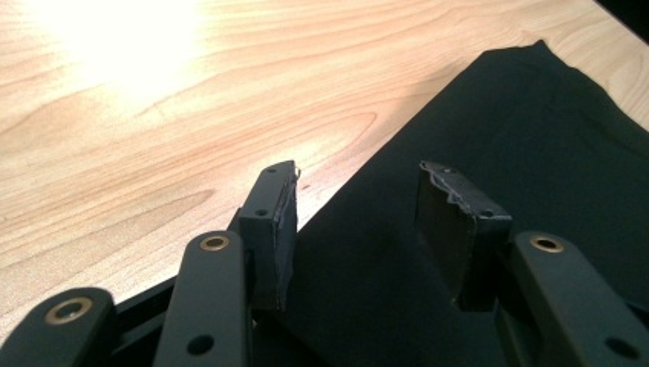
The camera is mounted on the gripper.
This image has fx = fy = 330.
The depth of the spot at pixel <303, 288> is 0.111 m.
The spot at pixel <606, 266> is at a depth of 0.182 m.
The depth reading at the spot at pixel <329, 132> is 0.171 m.
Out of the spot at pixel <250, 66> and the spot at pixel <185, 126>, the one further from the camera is the spot at pixel <250, 66>.
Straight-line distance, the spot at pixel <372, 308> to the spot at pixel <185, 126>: 0.109 m.
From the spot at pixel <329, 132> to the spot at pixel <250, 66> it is 0.056 m.
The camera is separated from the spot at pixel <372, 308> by 0.114 m.
